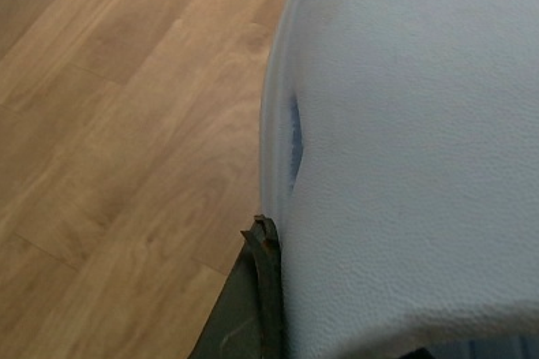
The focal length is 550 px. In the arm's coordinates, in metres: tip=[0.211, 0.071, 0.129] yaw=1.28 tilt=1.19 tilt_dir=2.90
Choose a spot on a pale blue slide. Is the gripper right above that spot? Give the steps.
Pale blue slide: pixel (481, 123)
Going straight down, the gripper lands at: (281, 232)
Error right in the image: about 0.026 m
Error up in the image: about -0.006 m (measured parallel to the ground, though from here the point appears above the landing spot)
Image right, in the arm's axes = (cos(yaw), sin(yaw)) = (cos(1.28), sin(1.28)) = (0.287, 0.958)
Image up, in the arm's axes = (-sin(yaw), cos(yaw)) = (-0.958, 0.287)
Move = error right * image right + error up * image up = 0.026 * (0.287, 0.958) + (-0.006) * (-0.958, 0.287) = (0.013, 0.023) m
Target = tip + move = (0.211, 0.071) + (0.013, 0.023) = (0.224, 0.094) m
Length of the move = sqrt(0.013^2 + 0.023^2) = 0.026 m
Lined up (within 0.02 m)? 0.026 >= 0.02, so no
